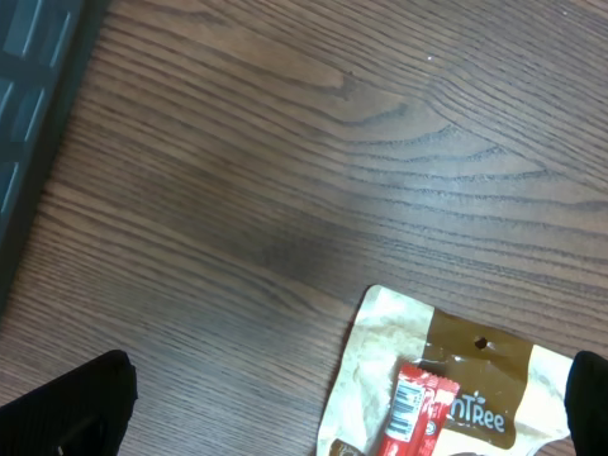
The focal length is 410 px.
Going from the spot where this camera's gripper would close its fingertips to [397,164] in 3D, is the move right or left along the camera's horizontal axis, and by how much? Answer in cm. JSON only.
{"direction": "right", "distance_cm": 4.7}

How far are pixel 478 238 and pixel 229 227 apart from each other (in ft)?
0.49

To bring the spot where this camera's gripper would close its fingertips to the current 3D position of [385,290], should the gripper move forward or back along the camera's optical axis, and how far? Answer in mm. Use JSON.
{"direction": "forward", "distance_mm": 155}

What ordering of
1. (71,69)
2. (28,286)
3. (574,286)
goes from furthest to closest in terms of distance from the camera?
1. (28,286)
2. (574,286)
3. (71,69)

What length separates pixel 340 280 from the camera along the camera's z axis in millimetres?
251

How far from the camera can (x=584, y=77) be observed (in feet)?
0.74

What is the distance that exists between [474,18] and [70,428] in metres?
0.26

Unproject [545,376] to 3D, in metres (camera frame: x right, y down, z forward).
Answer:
(0.152, 0.094, 0.244)

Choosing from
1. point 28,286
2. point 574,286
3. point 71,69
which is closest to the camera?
point 71,69

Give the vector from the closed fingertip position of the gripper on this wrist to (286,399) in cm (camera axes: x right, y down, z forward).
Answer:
(-1.9, 7.6, 16.9)

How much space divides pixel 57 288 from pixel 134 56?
0.14m

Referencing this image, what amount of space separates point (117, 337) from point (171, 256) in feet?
0.21

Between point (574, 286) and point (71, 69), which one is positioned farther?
point (574, 286)

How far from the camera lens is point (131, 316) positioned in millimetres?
262

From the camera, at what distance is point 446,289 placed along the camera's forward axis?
0.813ft

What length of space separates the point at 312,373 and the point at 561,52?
0.803 feet

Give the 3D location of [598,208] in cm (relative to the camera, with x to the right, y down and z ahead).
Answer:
(18.1, -1.2, 23.5)

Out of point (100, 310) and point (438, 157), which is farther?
point (100, 310)

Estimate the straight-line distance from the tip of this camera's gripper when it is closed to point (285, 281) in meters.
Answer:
0.16

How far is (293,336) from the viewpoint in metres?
0.26

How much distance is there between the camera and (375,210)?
0.801 ft

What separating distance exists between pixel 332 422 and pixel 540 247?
0.17 meters

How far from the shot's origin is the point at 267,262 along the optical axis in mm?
252

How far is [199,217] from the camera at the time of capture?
25.1 centimetres

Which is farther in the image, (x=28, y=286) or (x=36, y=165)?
(x=28, y=286)

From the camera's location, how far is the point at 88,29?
0.734 ft

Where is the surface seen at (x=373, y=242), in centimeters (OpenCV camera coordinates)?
(4.2, 0.9, 24.7)
